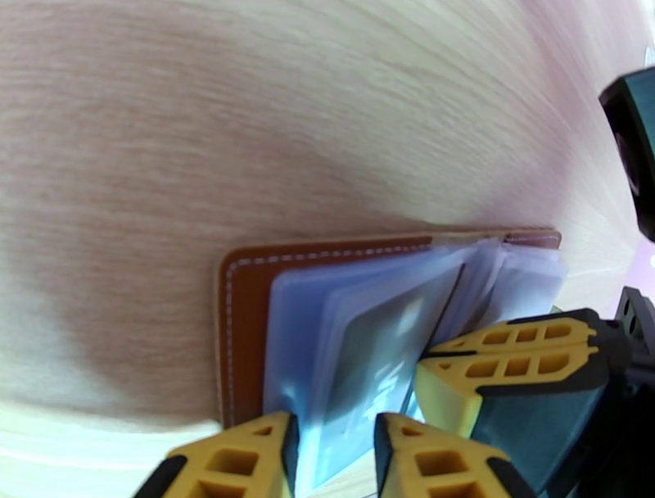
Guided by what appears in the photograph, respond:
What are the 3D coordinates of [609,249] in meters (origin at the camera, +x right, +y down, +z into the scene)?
(0.261, -0.006, 0.238)

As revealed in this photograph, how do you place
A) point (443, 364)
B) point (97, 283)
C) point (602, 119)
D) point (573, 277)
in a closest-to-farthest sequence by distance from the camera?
1. point (97, 283)
2. point (443, 364)
3. point (602, 119)
4. point (573, 277)

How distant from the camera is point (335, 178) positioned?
0.242ft

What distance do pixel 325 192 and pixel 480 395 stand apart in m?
0.07

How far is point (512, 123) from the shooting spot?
9.3 cm

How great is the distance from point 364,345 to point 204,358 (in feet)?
0.14

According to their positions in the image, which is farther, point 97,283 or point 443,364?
point 443,364

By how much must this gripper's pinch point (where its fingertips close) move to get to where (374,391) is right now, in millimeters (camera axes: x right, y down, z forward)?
(12, -4, 15)

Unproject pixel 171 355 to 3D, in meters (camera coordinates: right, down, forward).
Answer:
(-0.038, 0.024, 0.074)

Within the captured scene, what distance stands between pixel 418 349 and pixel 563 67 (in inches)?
4.91

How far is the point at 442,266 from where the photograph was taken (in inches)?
3.95

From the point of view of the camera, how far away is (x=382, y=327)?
0.09 m

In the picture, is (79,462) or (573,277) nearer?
(79,462)

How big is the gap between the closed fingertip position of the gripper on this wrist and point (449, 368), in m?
0.04

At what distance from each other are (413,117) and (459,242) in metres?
0.05

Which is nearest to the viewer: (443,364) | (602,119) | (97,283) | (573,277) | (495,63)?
(97,283)

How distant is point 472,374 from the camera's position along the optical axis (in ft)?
0.33

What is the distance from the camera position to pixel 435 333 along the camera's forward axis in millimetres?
118

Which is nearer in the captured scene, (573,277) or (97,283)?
(97,283)

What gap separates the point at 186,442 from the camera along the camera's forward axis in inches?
3.56

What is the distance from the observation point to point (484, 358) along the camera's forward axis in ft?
0.33

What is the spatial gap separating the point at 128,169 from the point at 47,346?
4.7 centimetres

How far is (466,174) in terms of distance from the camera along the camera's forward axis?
9.3 centimetres

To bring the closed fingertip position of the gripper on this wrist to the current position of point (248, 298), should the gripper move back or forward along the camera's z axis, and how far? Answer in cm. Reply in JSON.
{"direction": "back", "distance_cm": 1.8}

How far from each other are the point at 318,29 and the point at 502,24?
61 mm

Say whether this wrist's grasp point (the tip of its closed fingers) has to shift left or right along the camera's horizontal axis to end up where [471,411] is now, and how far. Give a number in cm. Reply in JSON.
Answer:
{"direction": "right", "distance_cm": 3.6}

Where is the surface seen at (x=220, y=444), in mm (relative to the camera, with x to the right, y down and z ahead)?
(-26, 44, 68)
